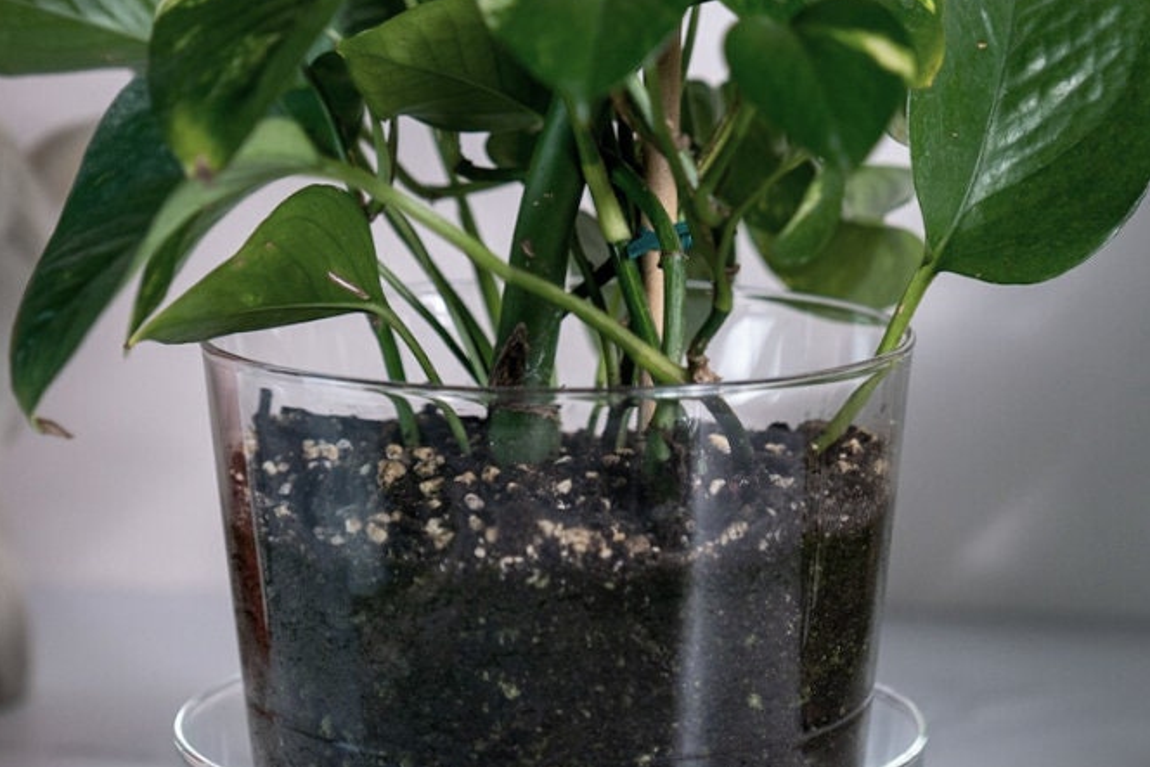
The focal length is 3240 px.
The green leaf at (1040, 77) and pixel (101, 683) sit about 0.400 meters from each other.
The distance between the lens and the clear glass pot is 0.677 meters.
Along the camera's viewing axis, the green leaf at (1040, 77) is 0.680 meters out.
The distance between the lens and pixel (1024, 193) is 0.682 meters.
